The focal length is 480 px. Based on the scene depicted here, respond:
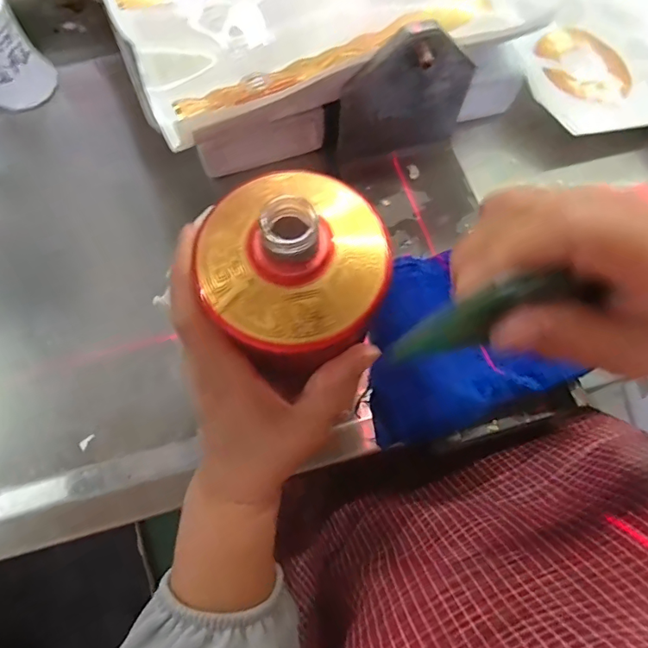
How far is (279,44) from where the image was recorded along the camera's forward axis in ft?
1.287

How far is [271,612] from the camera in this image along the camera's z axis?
27.9 centimetres

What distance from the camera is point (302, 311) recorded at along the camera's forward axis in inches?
8.12

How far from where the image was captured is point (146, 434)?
13.78 inches

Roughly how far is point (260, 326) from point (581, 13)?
505 millimetres

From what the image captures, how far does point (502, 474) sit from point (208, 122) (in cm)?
30.6

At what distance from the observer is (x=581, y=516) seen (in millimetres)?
263

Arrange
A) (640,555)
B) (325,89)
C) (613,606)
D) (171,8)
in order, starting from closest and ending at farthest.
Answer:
1. (613,606)
2. (640,555)
3. (325,89)
4. (171,8)

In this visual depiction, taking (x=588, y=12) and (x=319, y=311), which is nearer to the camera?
(x=319, y=311)

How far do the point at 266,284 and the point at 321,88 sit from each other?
0.200 m

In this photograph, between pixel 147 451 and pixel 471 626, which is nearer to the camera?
pixel 471 626

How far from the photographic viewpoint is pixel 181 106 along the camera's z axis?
0.364m

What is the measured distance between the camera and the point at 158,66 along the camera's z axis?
368 millimetres

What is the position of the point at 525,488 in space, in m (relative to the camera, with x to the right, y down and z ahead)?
(0.129, 0.105, 0.315)

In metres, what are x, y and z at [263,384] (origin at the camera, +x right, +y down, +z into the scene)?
(-0.031, 0.030, 0.244)

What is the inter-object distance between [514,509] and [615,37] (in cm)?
45.2

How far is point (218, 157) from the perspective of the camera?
409 mm

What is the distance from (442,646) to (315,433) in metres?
0.106

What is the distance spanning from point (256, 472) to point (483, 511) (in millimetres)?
145

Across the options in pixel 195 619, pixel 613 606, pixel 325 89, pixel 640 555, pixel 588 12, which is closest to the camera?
pixel 613 606

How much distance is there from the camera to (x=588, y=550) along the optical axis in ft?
0.772

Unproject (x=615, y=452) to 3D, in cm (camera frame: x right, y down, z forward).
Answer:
(17.7, 7.8, 30.1)

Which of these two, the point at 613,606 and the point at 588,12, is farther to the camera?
the point at 588,12
